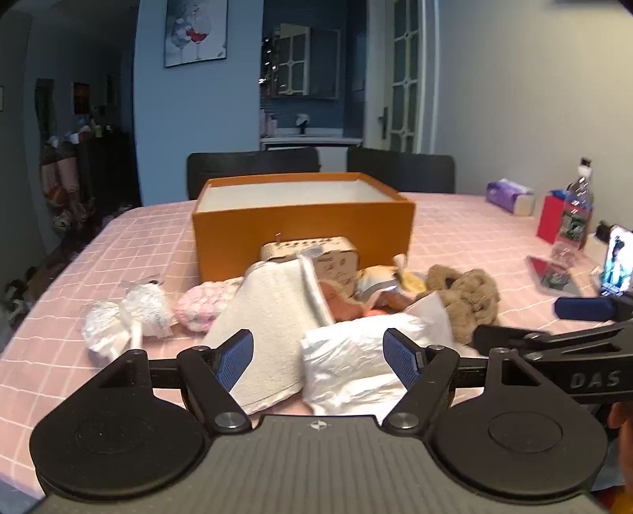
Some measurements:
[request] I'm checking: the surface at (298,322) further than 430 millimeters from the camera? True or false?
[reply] False
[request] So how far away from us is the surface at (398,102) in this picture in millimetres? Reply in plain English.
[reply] I'd say 1756 millimeters.
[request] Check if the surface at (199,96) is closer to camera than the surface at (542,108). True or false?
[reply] False
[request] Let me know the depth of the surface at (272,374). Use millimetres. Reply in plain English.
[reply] Roughly 229 millimeters.
